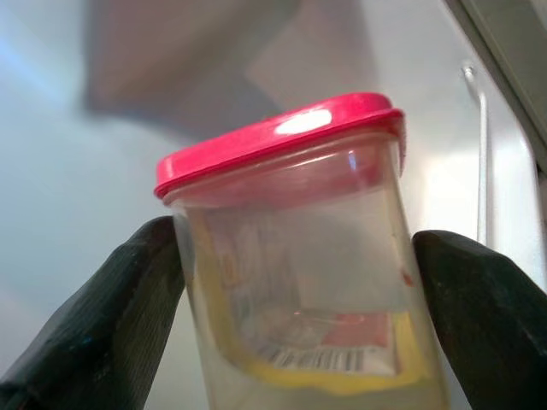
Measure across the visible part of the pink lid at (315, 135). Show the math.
Actual size ≈ 5.3 cm
Endpoints: (162, 161), (401, 122)
Size in pixels = sqrt((401 - 162)^2 + (161 - 122)^2) = 242 px
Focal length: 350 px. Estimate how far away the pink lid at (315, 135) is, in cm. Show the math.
Distance = focal length * actual size / size in pixels = 350 * 5.3 / 242 = 7.7 cm
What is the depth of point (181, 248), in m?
0.088
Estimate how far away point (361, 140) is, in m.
0.072
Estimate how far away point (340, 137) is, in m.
0.071
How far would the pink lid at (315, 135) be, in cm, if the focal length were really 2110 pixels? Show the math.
Distance = focal length * actual size / size in pixels = 2110 * 5.3 / 242 = 46.2 cm
